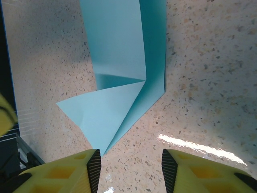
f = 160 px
**Question:** How far would my fingertips travel in a straight line to get to the sheet at [120, 60]? Reply in plain English.
**Answer:** About 0.098m straight-line.

